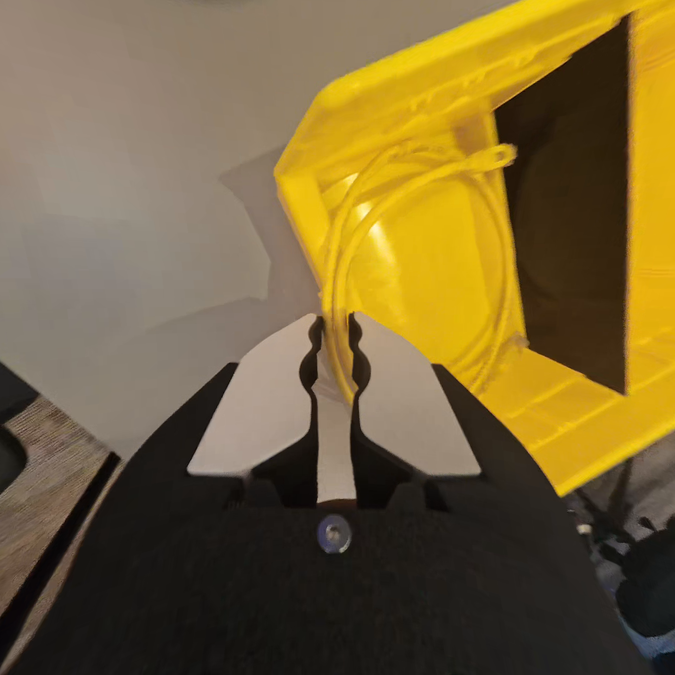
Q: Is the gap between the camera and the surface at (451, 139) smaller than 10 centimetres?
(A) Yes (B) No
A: B
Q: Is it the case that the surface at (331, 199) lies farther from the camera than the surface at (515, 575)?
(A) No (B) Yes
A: B
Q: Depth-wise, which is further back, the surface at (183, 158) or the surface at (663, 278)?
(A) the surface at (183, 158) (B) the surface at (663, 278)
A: B
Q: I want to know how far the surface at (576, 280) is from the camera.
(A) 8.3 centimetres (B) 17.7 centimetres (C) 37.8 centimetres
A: B
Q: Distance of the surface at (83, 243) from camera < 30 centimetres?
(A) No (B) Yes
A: B
